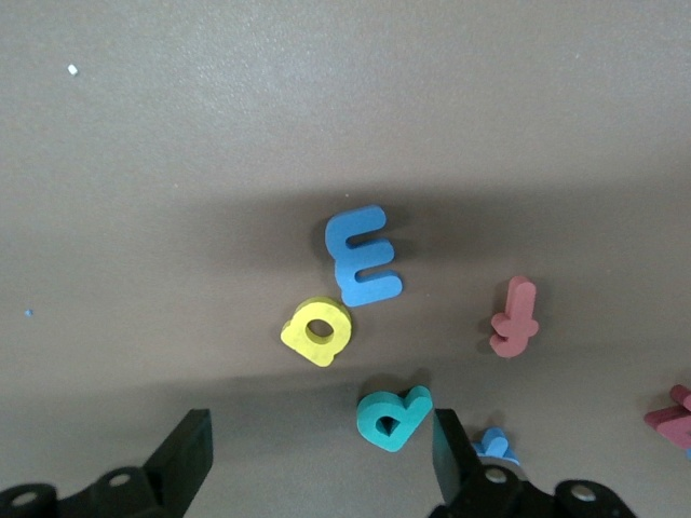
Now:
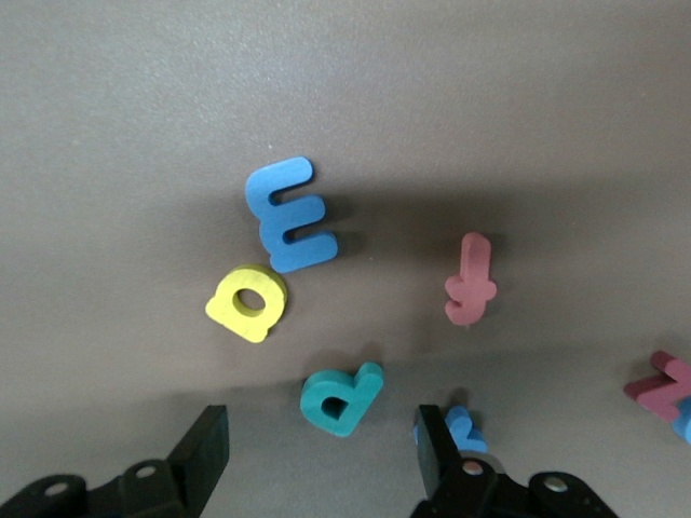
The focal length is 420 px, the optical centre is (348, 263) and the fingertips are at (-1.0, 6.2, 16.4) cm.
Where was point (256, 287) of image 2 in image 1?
[327, 318]
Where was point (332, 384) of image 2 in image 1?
[386, 405]
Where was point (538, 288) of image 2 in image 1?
[574, 327]
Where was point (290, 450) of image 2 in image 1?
[342, 461]
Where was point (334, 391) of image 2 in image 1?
[388, 411]
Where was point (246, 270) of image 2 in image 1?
[319, 303]
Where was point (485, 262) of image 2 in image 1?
[530, 303]
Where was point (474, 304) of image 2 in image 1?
[518, 339]
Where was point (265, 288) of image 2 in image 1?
[335, 320]
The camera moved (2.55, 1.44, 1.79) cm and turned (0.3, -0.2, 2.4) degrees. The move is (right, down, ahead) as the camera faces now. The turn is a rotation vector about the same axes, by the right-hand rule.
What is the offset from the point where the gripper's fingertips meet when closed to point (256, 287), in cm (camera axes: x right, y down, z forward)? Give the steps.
In image 1: (327, 318)
Lens distortion: small
Corrected for the turn = (327, 318) rotated by (-0.3, 0.2, -2.4) degrees = (331, 321)
Shift in x = 331 − 256 = 75 px
Pixels from centre = 331 − 348 = -17 px
Depth = (focal length × move right − pixels from centre × move ahead) / shift = (420 × 2.55 − (-17) × 1.79) / 75 = (1071 − (-30.43)) / 75 = 1101.43 / 75 = 14.7 cm
Right of the camera = (x − centre x) × depth / focal length = (256 − 348) × 14.7 / 420 = -3.2 cm
Down from the camera = (y − centre y) × depth / focal length = (287 − 263) × 14.7 / 420 = 0.8 cm
Offset = (right, down, depth) − fingertips = (-3.2, 0.8, 14.7) − (-1.0, 6.2, 16.4) = (-2.2, -5.4, -1.7) cm
Between the fingers? no
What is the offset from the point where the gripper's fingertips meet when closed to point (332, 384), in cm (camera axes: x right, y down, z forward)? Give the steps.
In image 1: (386, 405)
Lens distortion: small
Corrected for the turn = (386, 405) rotated by (-0.3, 0.2, -2.4) degrees = (394, 406)
Shift in x = 394 − 332 = 62 px
Pixels from centre = 394 − 348 = 46 px
Depth = (focal length × move right − pixels from centre × move ahead) / shift = (420 × 2.55 − 46 × 1.79) / 62 = (1071 − 82.34) / 62 = 988.66 / 62 = 15.9 cm
Right of the camera = (x − centre x) × depth / focal length = (332 − 348) × 15.9 / 420 = -0.6 cm
Down from the camera = (y − centre y) × depth / focal length = (384 − 263) × 15.9 / 420 = 4.6 cm
Offset = (right, down, depth) − fingertips = (-0.6, 4.6, 15.9) − (-1.0, 6.2, 16.4) = (0.4, -1.6, -0.5) cm
Between the fingers? maybe
